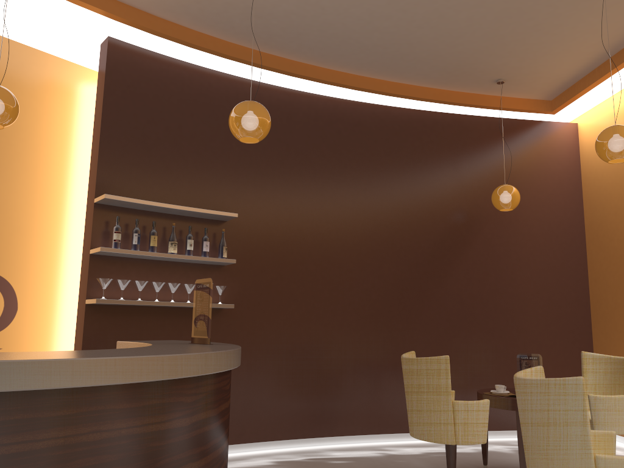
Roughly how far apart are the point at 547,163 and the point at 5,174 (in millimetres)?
5960

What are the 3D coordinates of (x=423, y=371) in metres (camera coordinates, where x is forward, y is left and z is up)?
(4.24, -0.88, -1.08)

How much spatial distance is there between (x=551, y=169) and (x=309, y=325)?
3.61 m

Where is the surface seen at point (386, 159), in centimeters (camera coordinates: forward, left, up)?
(626, -86, 86)

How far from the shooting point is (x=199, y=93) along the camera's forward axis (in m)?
5.43

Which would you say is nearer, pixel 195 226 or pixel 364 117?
pixel 195 226

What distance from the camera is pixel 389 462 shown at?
4.94 meters

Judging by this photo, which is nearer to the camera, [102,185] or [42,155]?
[102,185]

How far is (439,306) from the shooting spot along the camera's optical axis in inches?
241

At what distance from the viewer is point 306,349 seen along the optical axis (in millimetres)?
5596

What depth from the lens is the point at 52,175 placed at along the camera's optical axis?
518cm

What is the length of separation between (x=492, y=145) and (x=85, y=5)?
184 inches

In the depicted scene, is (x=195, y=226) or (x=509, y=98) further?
(x=509, y=98)

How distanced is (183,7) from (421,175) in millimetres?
3177

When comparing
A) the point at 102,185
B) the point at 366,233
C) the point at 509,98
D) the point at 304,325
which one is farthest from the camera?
the point at 509,98

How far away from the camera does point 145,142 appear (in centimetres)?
503

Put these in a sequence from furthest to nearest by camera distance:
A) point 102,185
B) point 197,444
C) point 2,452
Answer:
point 102,185 → point 197,444 → point 2,452

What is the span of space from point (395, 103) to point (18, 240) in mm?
4321

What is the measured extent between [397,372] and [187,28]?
13.5 feet

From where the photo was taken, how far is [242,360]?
5.28m

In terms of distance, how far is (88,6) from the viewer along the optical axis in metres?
4.57

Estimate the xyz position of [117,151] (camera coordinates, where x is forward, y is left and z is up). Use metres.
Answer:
(4.86, 1.74, 0.74)

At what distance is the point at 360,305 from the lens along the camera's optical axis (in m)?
5.89
